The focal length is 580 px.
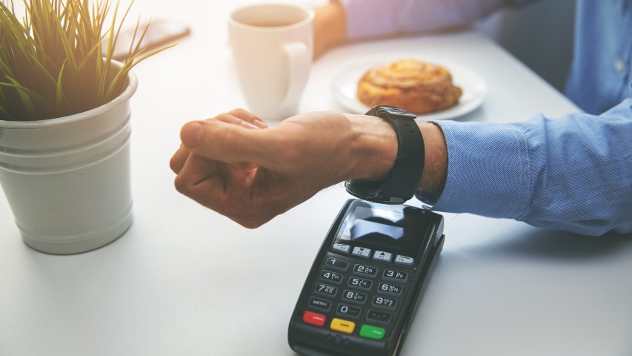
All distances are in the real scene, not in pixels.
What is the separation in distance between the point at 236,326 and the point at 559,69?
1.24m

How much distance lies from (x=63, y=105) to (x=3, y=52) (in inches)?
2.4

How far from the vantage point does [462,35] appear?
1.06 metres

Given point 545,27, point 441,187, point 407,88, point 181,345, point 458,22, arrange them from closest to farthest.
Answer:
point 181,345
point 441,187
point 407,88
point 458,22
point 545,27

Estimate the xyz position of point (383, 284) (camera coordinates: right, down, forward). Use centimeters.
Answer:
(5, 9, 47)

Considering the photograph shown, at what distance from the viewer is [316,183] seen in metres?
0.48

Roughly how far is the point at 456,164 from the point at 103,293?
342 millimetres

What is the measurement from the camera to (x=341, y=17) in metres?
1.01

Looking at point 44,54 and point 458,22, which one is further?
point 458,22

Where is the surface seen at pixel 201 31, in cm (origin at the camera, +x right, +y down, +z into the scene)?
(-21, -27, 105)

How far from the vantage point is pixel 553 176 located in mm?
564

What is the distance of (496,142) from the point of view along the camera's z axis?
58cm

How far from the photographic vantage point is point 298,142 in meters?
0.45

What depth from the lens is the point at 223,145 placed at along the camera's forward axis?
0.43 metres

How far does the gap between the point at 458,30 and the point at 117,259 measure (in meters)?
0.78

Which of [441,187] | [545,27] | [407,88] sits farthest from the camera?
[545,27]

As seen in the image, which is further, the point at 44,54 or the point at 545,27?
the point at 545,27

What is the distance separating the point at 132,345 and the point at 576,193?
1.39 feet

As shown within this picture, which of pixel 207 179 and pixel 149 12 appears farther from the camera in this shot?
pixel 149 12

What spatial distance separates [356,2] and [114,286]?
0.70m

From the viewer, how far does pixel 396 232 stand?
519 millimetres

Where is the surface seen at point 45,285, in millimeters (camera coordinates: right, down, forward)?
(-240, 95, 518)

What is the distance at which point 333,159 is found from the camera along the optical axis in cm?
49
